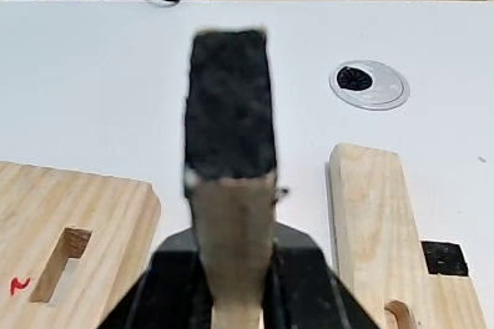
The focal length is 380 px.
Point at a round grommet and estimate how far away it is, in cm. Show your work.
Pixel: (367, 85)
Opposite edges: (329, 80), (409, 89)
Span in the image = √((409 − 329)² + (89 − 80)²) = 81 px
True span ≈ 5.9 cm
Depth = focal length × true span / span in the image = 380 × 5.9 / 81 = 27.7 cm
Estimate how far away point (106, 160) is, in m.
0.229
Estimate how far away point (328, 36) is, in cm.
31.8
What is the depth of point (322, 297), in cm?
6.8
